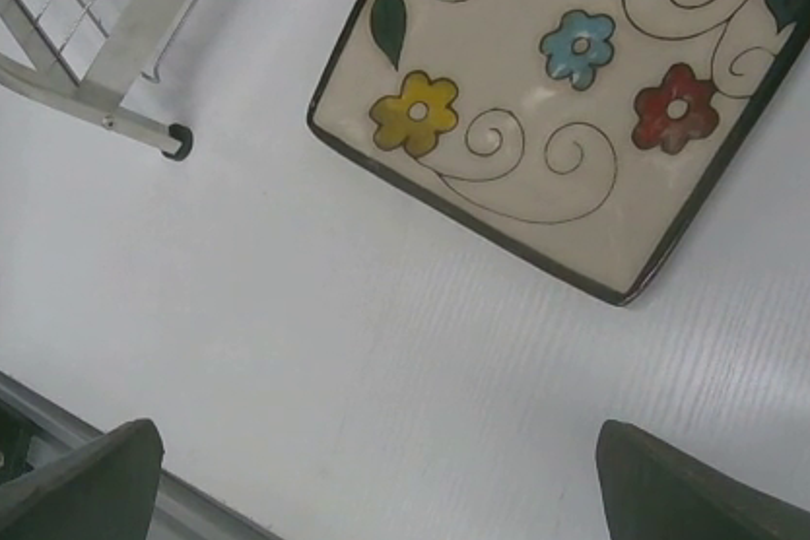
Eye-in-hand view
### How far ahead along the tool axis is the flowered plate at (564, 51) from the TCP?
25.1 centimetres

### In the left-right direction, how far is the flowered plate from the fingers?
right: 8.8 centimetres

